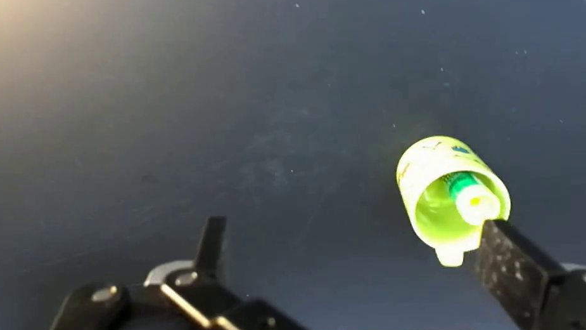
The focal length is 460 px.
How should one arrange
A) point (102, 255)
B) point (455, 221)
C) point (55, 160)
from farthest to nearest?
point (102, 255), point (55, 160), point (455, 221)

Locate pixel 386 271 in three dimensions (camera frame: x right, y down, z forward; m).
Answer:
(0.113, 0.129, 0.564)

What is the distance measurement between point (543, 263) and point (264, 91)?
392mm

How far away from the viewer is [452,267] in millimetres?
555

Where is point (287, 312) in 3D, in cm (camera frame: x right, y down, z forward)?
(-0.7, 19.1, 59.5)

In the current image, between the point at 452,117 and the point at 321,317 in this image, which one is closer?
the point at 452,117

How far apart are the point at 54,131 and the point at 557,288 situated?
53.2 centimetres

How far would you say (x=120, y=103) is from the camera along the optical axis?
507 mm

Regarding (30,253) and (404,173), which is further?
(30,253)

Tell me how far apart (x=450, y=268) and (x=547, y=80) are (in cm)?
22.9

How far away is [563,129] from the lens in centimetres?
49.1

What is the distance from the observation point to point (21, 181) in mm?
549

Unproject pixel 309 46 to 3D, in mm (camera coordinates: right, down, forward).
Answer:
(16, -120, 475)

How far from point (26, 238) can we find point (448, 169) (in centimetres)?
51.3

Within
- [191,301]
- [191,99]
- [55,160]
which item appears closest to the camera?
[191,301]

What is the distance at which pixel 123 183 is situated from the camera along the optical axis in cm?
54.2

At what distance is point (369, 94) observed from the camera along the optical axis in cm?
49.0

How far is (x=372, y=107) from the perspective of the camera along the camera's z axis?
1.620ft

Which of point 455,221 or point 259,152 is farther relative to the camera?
point 259,152

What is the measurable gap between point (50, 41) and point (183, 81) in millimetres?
147

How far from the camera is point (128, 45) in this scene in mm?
484

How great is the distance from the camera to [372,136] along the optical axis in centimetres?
50.5

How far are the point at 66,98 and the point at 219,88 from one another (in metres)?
0.173
